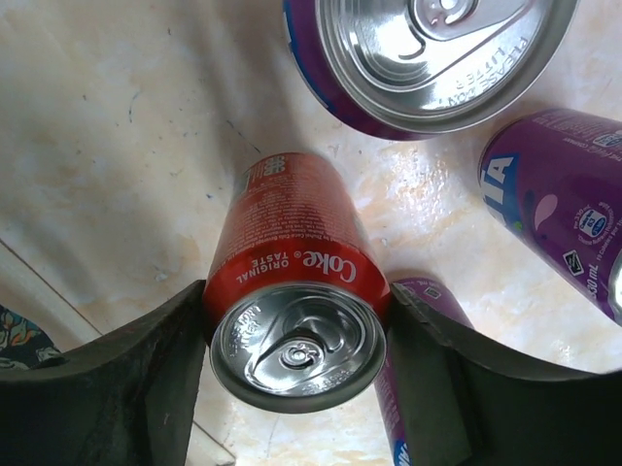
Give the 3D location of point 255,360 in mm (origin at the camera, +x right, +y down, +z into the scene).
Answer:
(-17, 38, 116)

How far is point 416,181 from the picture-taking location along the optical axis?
215 millimetres

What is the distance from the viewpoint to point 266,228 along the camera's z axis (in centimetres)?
12.2

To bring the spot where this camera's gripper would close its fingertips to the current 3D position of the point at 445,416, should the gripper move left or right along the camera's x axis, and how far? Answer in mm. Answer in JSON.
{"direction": "right", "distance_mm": 33}

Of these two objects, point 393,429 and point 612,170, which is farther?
point 393,429

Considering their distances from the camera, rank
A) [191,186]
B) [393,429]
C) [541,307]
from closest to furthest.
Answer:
[393,429] → [191,186] → [541,307]

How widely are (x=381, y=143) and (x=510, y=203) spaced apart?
2.79 inches

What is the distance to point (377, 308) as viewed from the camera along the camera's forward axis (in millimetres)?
113

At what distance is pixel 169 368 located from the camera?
0.092m

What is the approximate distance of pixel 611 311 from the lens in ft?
0.423

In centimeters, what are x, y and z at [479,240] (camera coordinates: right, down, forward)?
(10.5, 0.3, 23.7)

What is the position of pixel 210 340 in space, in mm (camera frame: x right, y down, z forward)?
(-31, 32, 116)

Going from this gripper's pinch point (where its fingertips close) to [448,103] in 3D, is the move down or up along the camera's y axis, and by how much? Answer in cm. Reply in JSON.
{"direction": "up", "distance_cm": 5.0}

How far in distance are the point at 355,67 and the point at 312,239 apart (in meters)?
0.051

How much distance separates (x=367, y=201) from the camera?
219 millimetres

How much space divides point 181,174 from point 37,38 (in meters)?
0.085

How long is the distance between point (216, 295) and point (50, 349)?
7.11 inches

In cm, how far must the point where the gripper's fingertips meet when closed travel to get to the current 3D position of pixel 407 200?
10.2

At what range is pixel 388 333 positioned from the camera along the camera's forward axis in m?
0.134

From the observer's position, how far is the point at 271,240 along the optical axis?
11.5 cm

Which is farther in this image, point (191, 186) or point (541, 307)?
point (541, 307)

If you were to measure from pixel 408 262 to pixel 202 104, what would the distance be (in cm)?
15.1

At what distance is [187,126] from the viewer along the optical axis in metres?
0.193

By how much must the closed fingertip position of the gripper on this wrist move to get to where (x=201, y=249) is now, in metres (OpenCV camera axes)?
(-0.061, -0.012, 0.078)

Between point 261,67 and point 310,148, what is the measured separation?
4.6 centimetres

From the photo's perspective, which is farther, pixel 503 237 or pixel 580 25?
pixel 503 237

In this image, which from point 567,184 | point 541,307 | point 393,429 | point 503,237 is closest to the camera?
point 567,184
